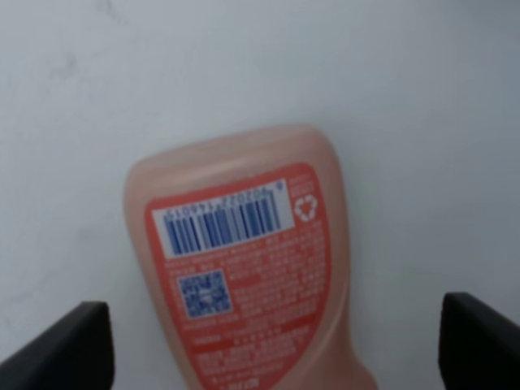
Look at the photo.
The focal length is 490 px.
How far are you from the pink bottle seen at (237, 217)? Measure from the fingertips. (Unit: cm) 2.8
